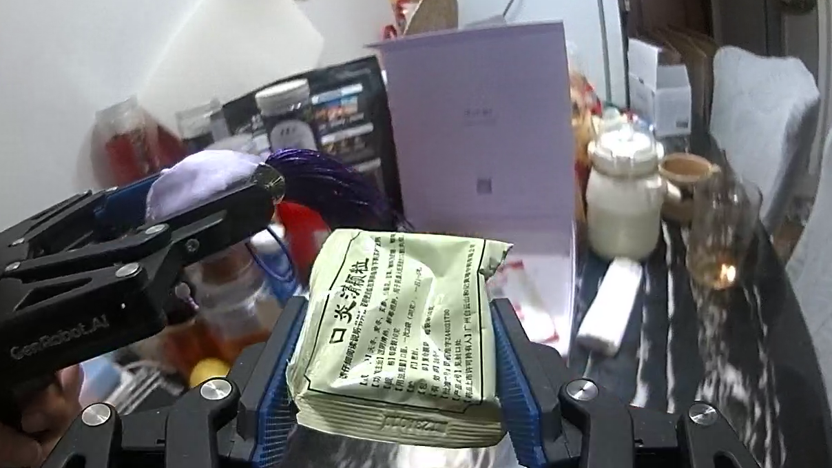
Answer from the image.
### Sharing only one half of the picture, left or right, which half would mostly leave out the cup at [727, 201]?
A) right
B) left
B)

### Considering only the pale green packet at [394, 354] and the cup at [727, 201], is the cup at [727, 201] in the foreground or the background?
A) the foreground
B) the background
B)

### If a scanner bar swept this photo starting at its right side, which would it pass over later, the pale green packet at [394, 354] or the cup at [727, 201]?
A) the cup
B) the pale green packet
B)

